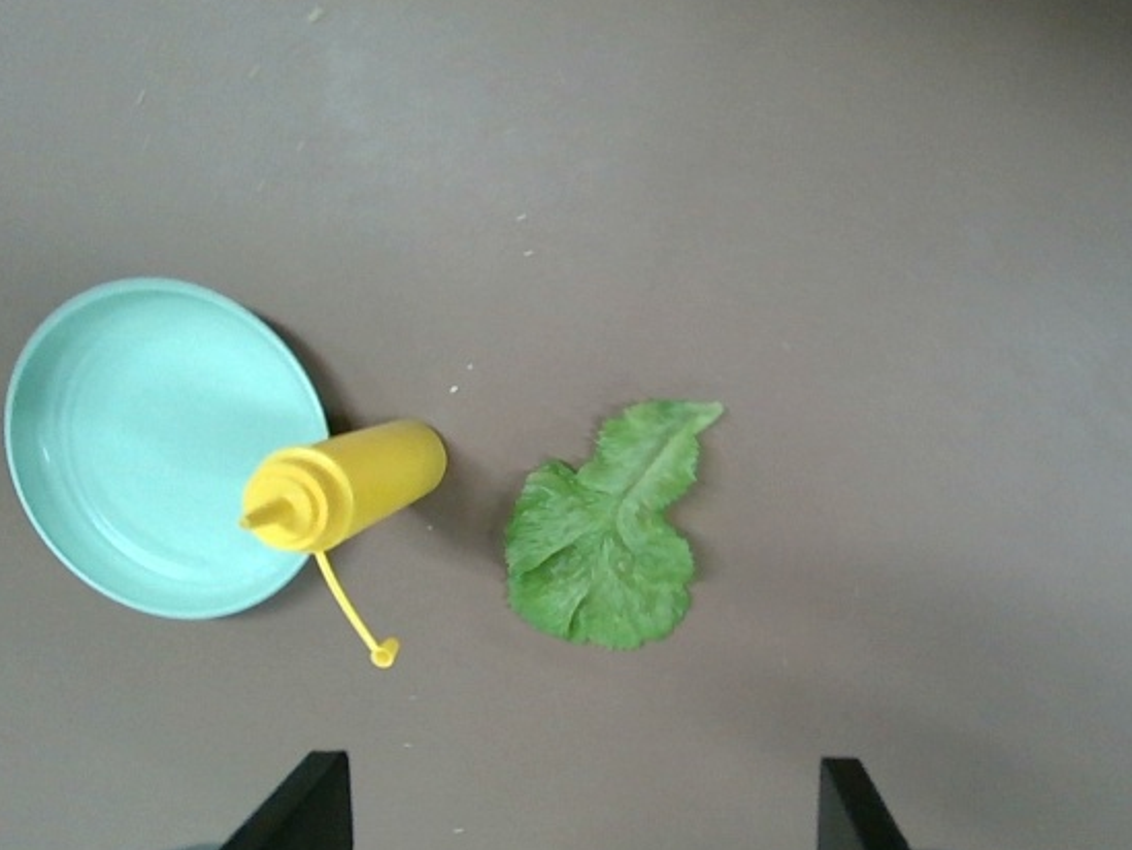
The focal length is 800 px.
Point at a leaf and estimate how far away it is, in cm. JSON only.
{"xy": [601, 568], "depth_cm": 47.7}
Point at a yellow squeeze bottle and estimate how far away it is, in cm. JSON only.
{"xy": [312, 496], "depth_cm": 33.1}
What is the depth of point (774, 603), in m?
0.485
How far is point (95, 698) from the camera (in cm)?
52.7
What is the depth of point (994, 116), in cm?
42.7
